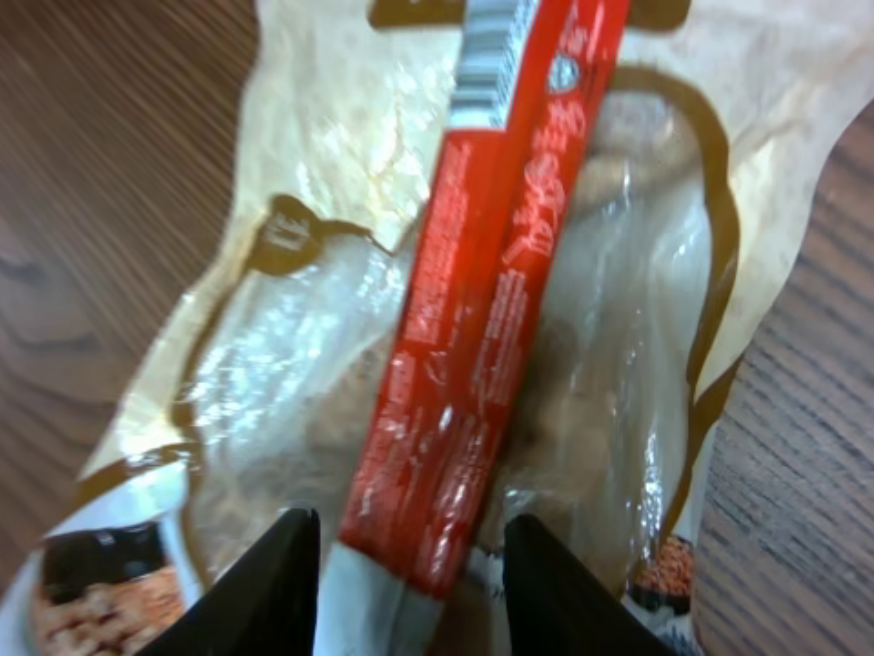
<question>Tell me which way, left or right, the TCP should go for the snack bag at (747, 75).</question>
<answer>right</answer>
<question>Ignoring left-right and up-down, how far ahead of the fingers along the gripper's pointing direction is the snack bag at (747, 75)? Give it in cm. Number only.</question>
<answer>5.3</answer>
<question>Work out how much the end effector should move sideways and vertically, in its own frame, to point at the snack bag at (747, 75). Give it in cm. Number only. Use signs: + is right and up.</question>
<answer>6.4, 6.8</answer>
